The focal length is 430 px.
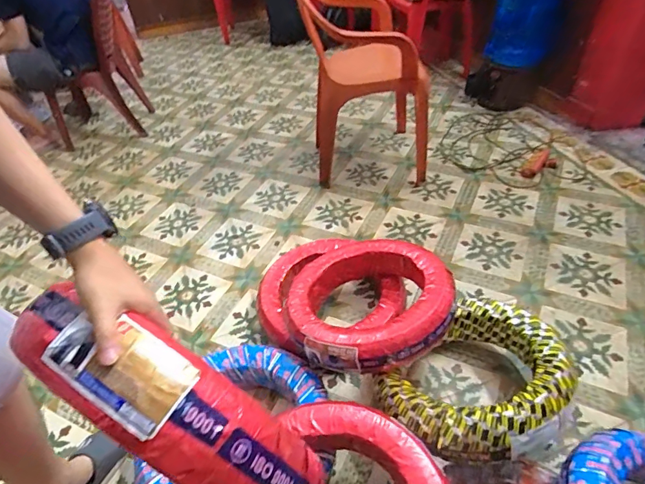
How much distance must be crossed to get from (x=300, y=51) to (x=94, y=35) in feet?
3.932

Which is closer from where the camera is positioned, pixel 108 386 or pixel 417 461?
pixel 108 386

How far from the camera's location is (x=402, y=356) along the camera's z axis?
909 mm

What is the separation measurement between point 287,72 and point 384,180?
1204 mm

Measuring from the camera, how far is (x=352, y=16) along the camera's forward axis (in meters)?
2.551

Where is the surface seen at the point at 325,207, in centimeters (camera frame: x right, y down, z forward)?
(1.1, -13.0, 161.3)

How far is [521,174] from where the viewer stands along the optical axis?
5.325 ft

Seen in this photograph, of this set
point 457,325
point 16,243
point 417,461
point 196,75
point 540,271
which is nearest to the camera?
point 417,461

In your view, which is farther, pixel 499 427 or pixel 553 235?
pixel 553 235

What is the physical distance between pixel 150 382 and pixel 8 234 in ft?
5.315

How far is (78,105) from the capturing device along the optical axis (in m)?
2.312

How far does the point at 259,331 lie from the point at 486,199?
953 millimetres

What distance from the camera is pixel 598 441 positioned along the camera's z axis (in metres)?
0.774

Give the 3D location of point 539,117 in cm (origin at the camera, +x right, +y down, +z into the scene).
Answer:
(96.5, -55.1, 187.6)

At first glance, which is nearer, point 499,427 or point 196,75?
point 499,427

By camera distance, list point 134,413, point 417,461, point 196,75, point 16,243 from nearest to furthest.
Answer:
point 134,413 → point 417,461 → point 16,243 → point 196,75

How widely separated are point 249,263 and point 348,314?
1.329 feet

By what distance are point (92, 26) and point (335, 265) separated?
1.563m

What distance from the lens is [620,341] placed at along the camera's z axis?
43.94 inches

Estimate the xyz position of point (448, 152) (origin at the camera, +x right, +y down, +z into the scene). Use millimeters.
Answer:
(522, -373, 1760)

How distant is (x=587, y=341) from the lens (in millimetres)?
1119

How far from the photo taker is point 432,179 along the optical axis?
1.667 m

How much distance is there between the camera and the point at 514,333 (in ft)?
3.308
